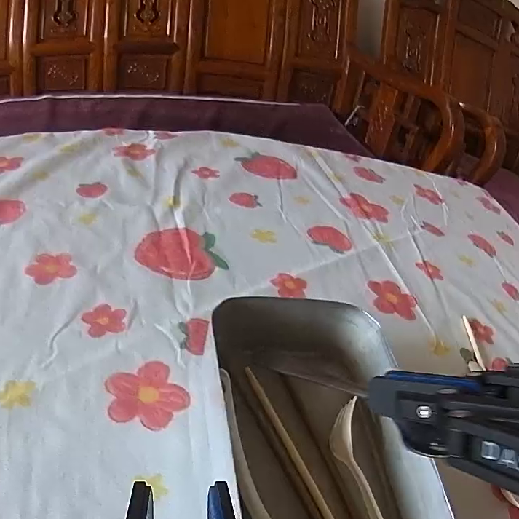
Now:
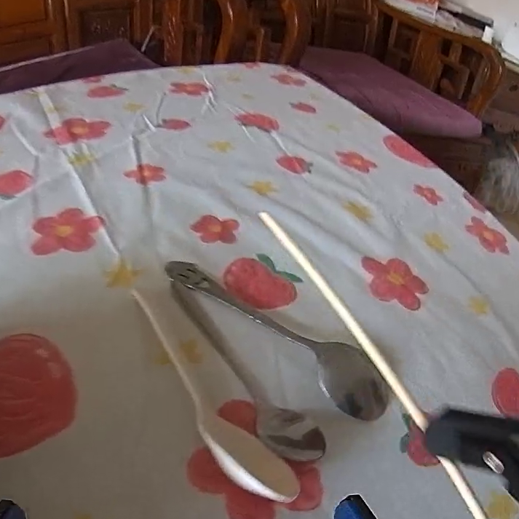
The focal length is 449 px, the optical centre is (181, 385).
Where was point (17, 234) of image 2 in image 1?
[359, 288]
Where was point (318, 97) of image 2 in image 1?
[511, 228]
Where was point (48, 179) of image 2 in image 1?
[364, 247]
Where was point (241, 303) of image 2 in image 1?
hidden
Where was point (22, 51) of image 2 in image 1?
[234, 87]
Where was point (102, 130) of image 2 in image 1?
[384, 215]
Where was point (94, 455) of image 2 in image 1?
[446, 464]
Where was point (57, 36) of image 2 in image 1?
[268, 83]
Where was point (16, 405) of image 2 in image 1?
hidden
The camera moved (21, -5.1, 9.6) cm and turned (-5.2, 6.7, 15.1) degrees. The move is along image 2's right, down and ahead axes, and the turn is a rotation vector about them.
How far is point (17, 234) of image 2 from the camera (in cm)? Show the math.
Match in image 1: (359, 288)
Lens distortion: too large to triangulate
Estimated depth ≈ 30.5 cm
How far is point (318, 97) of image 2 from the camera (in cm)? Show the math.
Match in image 1: (511, 228)
Lens distortion: too large to triangulate
Estimated depth ≈ 50.3 cm
